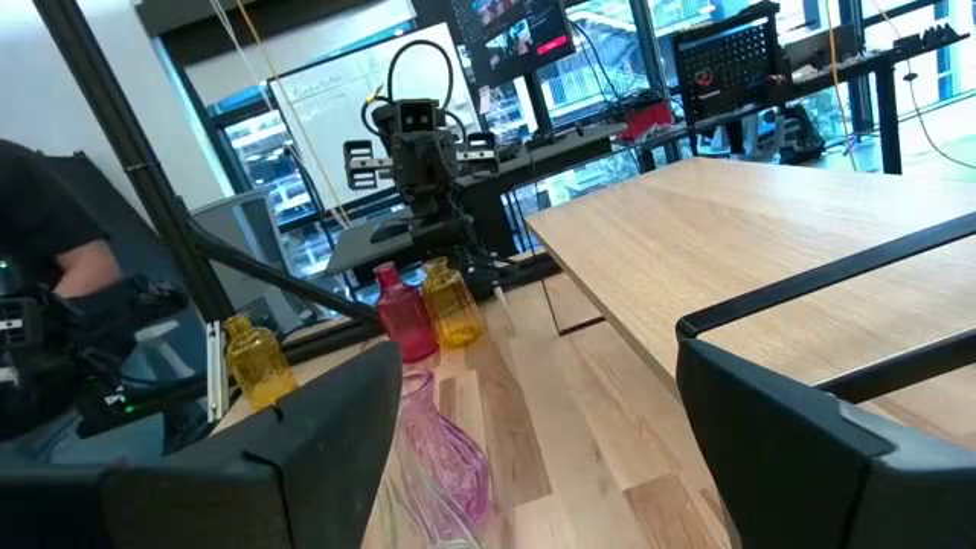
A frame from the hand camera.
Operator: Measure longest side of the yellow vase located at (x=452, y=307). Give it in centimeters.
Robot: 11.4 cm
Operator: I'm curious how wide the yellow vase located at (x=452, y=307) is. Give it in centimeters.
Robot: 5.9 cm
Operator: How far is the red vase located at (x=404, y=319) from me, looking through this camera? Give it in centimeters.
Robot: 64.4 cm
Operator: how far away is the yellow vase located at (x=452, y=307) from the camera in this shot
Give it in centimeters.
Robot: 63.2 cm
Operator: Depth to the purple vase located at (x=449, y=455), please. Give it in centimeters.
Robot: 43.1 cm
